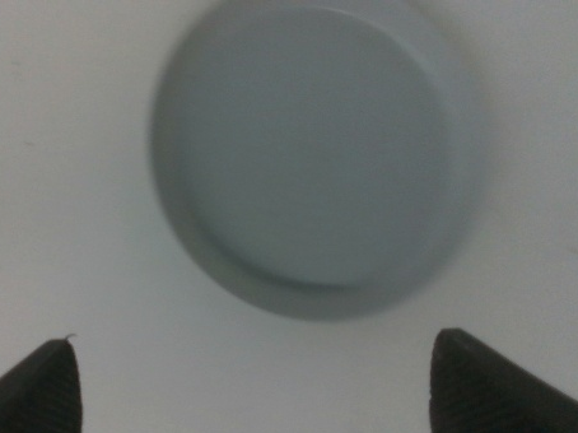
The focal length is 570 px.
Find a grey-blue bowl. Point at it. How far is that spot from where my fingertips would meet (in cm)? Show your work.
Where the fingertips would meet: at (259, 370), depth ≈ 11.9 cm
Grey-blue bowl: at (312, 153), depth ≈ 32.5 cm
Ahead = object depth - fingertip depth = 32.5 - 11.9 = 20.6 cm
Right of the fingertips ≈ 3.6 cm
Down from the fingertips ≈ -7.3 cm
Straight-line distance = √(ahead² + right² + down²) = √(20.6² + 3.6² + (-7.3)²) = 22.1 cm
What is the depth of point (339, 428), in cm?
32.7
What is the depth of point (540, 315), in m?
0.33
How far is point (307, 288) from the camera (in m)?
0.33
